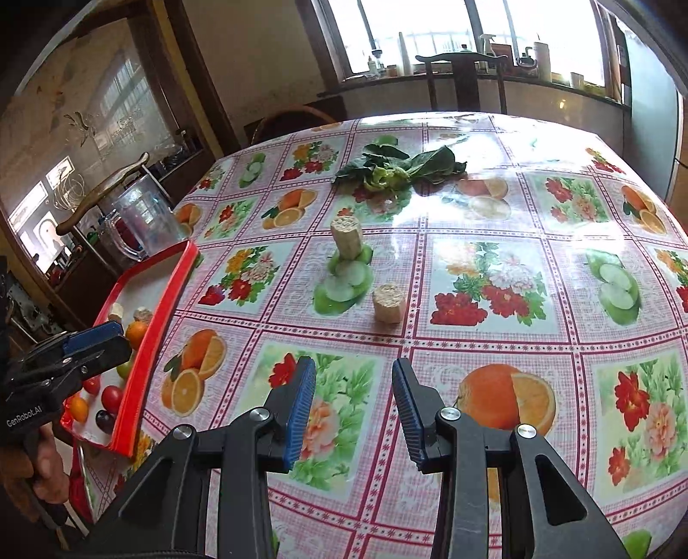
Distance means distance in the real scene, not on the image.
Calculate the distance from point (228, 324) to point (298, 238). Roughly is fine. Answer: About 5 inches, straight-line.
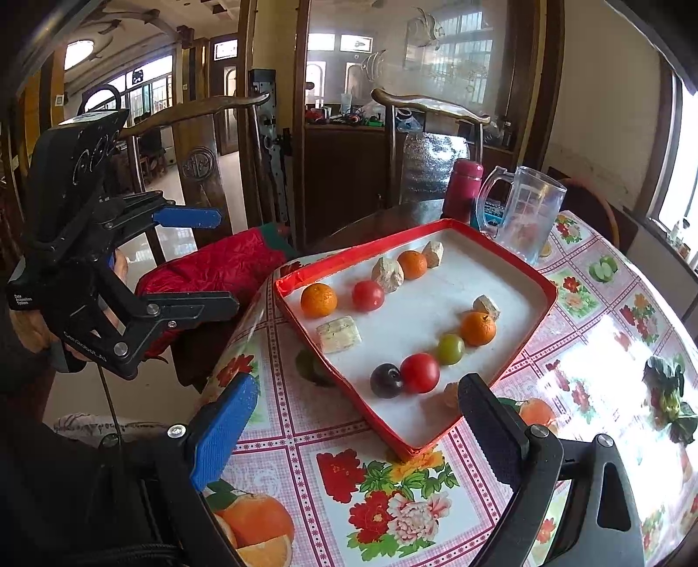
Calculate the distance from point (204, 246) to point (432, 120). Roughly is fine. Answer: About 31 inches, straight-line.
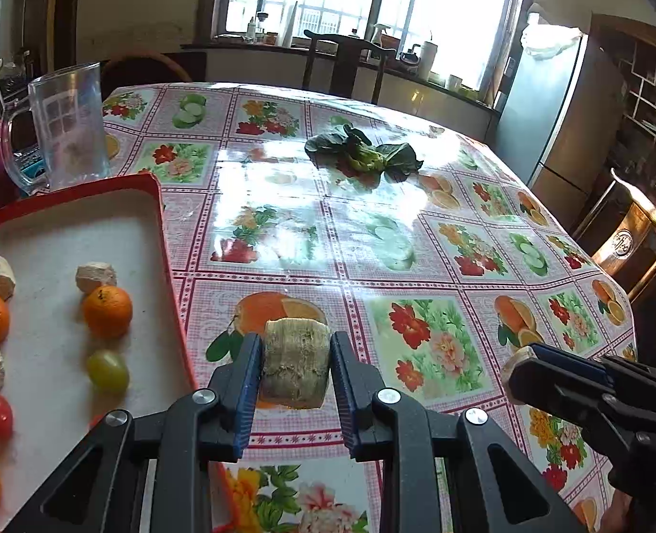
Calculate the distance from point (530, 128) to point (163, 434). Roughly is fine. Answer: About 73 inches, straight-line.
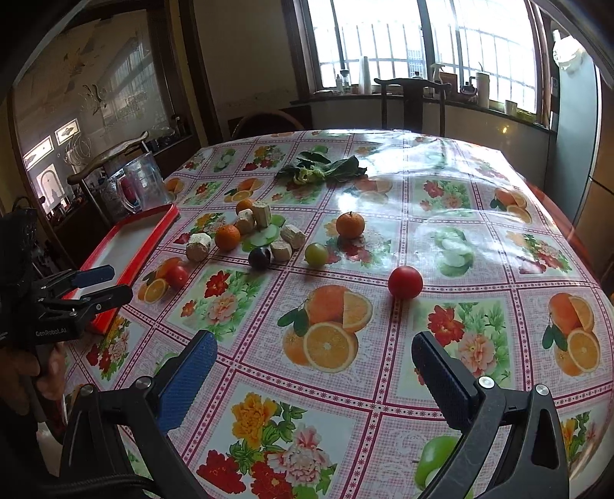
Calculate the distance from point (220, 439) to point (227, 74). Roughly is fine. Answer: About 85 inches, straight-line.
